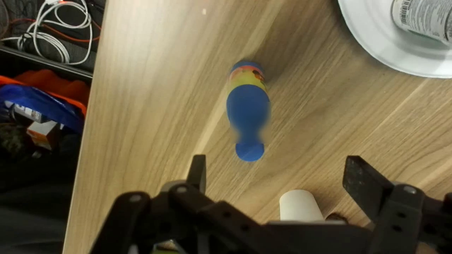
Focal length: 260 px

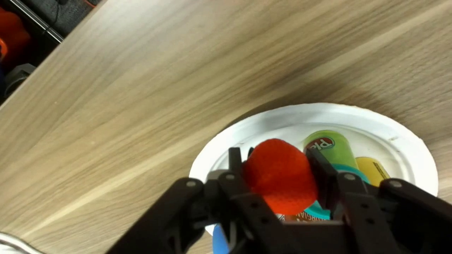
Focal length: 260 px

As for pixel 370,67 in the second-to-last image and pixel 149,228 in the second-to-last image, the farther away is pixel 370,67 in the second-to-last image.
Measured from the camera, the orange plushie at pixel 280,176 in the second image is 144 mm away.
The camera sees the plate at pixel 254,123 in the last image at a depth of 196 mm.
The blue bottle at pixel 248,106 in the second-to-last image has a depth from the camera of 178 mm.
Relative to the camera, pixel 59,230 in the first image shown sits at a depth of 715 mm.
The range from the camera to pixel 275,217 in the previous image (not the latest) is 368 mm.
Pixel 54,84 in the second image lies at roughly 219 mm from the camera.
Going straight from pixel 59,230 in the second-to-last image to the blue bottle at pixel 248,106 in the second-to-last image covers 776 mm.
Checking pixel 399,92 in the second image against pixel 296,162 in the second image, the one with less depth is pixel 296,162 in the second image.
